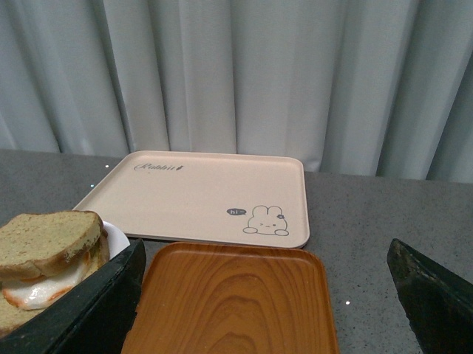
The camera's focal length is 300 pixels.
Give the lateral move that would center the gripper on the orange wooden tray at (214,298). In cm, please. No need to be exact. Number only. Positive means left.
Answer:
3
For the orange wooden tray at (214,298), give the up-or-down offset from the gripper's boresight in the wrist image. In cm, please. No need to be exact. Number only. Count up as positive.
Answer:
-22
What's the depth of the orange wooden tray at (214,298) in this frame in cm? No need to be exact. Number only.
Answer:
34
Is the beige rabbit-printed tray at (244,199) within a radius of 30 centimeters around the gripper fingertips?
Answer:
No.
